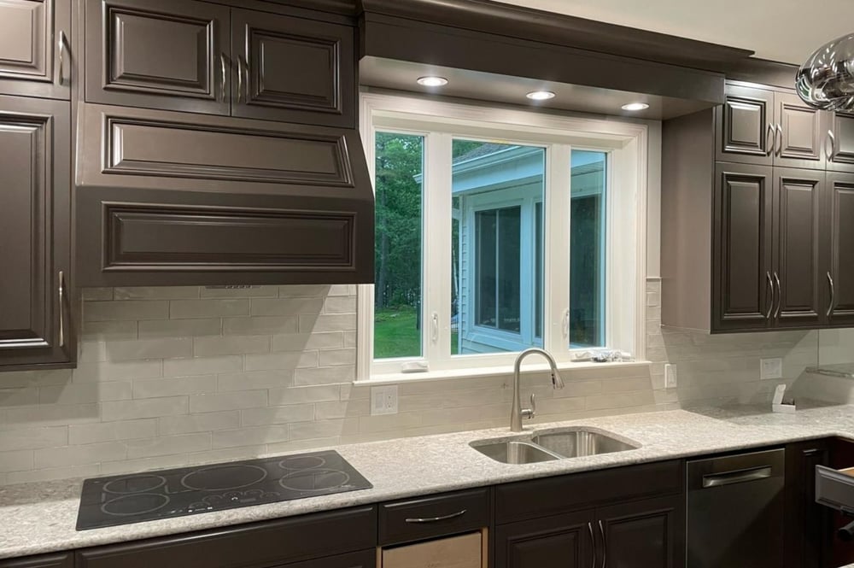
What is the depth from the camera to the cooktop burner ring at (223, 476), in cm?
234.8
